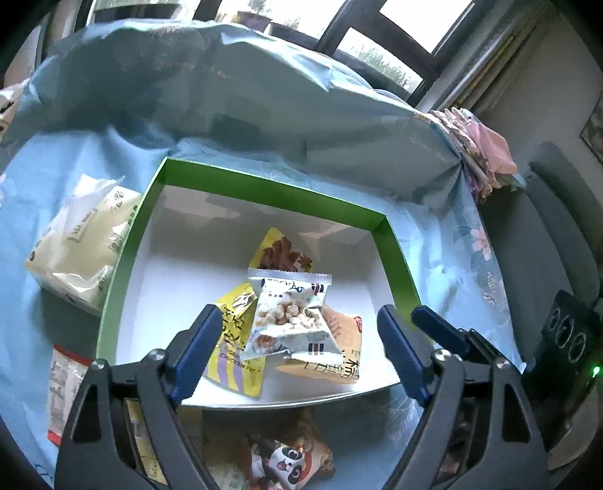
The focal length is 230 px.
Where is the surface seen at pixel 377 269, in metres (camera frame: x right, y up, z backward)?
(0.095, -0.029, -0.284)

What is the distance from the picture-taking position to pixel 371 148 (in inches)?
18.05

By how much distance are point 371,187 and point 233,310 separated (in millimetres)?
391

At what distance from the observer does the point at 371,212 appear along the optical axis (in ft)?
0.91

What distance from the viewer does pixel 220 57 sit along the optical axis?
278 millimetres

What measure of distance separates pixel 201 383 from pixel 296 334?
0.09 m

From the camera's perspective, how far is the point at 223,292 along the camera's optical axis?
20.8 cm

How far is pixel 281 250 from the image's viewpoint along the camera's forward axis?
0.23 meters

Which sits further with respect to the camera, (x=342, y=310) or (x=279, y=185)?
(x=342, y=310)

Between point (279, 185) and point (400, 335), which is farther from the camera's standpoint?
point (279, 185)

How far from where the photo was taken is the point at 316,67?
0.36 metres

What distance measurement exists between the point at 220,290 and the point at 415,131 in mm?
562

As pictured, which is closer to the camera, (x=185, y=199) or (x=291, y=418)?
(x=291, y=418)

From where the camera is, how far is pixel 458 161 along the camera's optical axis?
1.886 ft

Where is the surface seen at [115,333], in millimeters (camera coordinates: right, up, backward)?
(-124, -57, -107)

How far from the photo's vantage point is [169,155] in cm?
26.3

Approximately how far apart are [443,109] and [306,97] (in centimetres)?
108.0

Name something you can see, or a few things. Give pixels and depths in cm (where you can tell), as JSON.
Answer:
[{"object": "red-edged packet", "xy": [64, 392]}, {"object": "yellow packet", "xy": [236, 351]}, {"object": "orange packet", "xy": [349, 340], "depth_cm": 20.2}, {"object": "green-rimmed white box", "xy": [264, 189], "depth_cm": 23.0}, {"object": "pale cream bag", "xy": [83, 241]}, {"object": "bunched blue quilt", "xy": [226, 94], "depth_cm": 31.9}]
